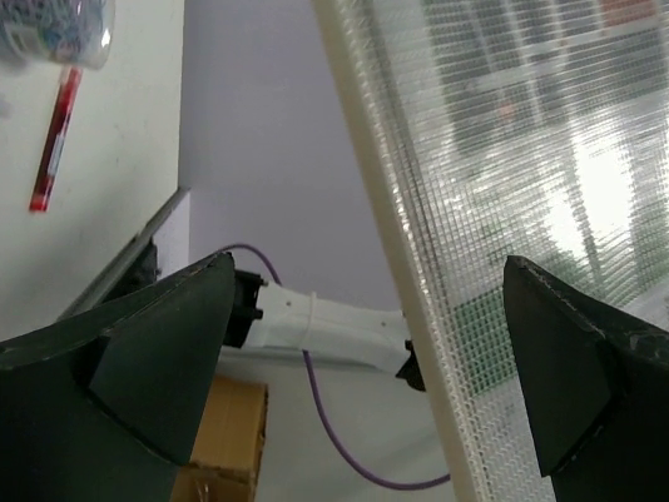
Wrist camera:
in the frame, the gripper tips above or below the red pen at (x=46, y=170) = Below.
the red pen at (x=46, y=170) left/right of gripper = Left.
